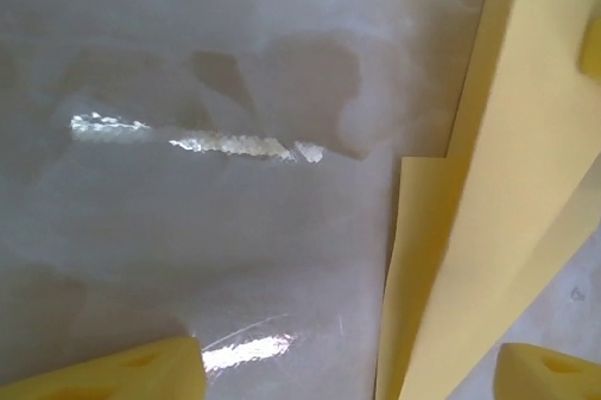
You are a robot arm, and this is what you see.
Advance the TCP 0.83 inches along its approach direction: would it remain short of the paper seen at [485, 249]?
yes

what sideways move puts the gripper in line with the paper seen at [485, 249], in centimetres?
3.9 centimetres to the right, approximately.

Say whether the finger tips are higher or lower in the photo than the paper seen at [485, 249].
In the photo, the finger tips appear lower than the paper seen at [485, 249].

